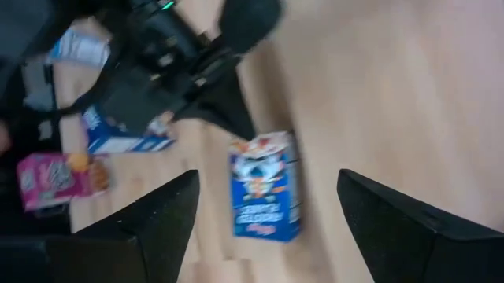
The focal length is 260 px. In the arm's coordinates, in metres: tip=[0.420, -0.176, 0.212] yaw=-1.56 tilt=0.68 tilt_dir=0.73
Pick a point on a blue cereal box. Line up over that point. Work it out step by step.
Blue cereal box: pixel (263, 158)
Spot straight below the gripper: (339, 179)
Offset right in the image: about -0.080 m
Offset up in the image: about 0.023 m
Image right, in the arm's axes = (cos(yaw), sin(yaw)) = (cos(-1.56), sin(-1.56)) = (0.011, -1.000)
Image up, in the arm's axes = (-sin(yaw), cos(yaw)) = (1.000, 0.011)
Move = offset right * image right + offset up * image up = -0.080 * (0.011, -1.000) + 0.023 * (1.000, 0.011) = (0.022, 0.080) m
New position = tip + move = (0.420, -0.176) + (0.022, 0.080) = (0.442, -0.096) m
Distance to move = sqrt(0.022^2 + 0.080^2) = 0.083 m
Lined up already (within 0.02 m)? 0.083 >= 0.02, so no
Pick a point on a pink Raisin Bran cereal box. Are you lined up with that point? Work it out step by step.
Pink Raisin Bran cereal box: pixel (60, 177)
Spot straight below the gripper: (339, 179)
Offset right in the image: about -0.419 m
Offset up in the image: about 0.000 m
Image right, in the arm's axes = (cos(yaw), sin(yaw)) = (cos(-1.56), sin(-1.56)) = (0.011, -1.000)
Image up, in the arm's axes = (-sin(yaw), cos(yaw)) = (1.000, 0.011)
Move = offset right * image right + offset up * image up = -0.419 * (0.011, -1.000) + 0.000 * (1.000, 0.011) = (-0.005, 0.419) m
New position = tip + move = (0.420, -0.176) + (-0.005, 0.419) = (0.415, 0.243) m
Distance to move = sqrt((-0.005)^2 + 0.419^2) = 0.419 m
Lined up (within 0.02 m)? 0.419 >= 0.02, so no
